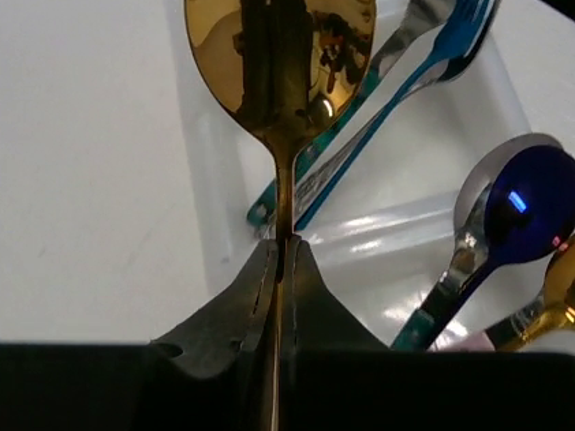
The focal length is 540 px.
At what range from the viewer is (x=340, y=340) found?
80 millimetres

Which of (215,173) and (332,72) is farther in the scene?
(215,173)

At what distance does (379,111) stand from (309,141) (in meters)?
0.175

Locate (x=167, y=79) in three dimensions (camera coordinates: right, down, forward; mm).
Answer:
(-86, -98, 384)

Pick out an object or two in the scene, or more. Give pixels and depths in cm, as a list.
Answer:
- tray (191,92): 32.7 cm
- blue spoon (536,194): 22.5 cm

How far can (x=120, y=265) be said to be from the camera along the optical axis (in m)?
0.351

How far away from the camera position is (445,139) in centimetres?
32.6

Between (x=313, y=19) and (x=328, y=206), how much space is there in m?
0.224

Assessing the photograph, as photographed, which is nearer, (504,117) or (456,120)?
(504,117)

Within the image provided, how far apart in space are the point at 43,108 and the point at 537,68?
1.142 ft

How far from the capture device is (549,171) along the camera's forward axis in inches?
8.88

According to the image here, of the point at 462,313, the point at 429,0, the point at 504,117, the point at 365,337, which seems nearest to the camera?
the point at 365,337

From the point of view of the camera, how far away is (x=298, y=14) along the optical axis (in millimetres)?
110

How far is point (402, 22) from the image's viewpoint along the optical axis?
0.277 metres

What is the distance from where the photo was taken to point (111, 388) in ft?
0.110

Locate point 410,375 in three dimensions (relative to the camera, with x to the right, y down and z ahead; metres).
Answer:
(0.008, 0.010, 0.033)

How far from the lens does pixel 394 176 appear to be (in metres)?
0.326

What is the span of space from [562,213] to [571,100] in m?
0.131
